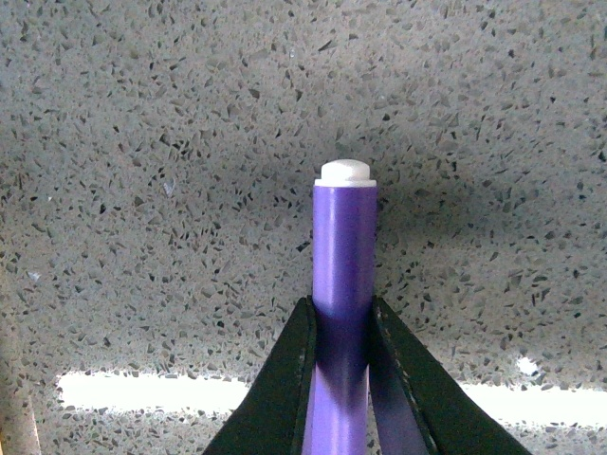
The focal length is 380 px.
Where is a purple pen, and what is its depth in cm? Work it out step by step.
Pixel: (344, 189)
Edges: (314, 306), (370, 308)
Size in pixels = √((370 − 314)² + (308 − 306)²) = 56 px
True size ≈ 1.4 cm
Distance = focal length × true size ÷ size in pixels = 380 × 1.4 ÷ 56 = 9.5 cm
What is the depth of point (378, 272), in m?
0.10
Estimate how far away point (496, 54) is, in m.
0.09
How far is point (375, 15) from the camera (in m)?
0.09
